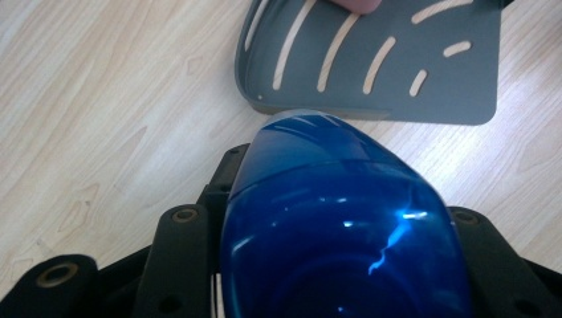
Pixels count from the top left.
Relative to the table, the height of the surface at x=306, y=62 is 0 mm.
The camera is 262 mm above the table.
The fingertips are 148 mm off the table.
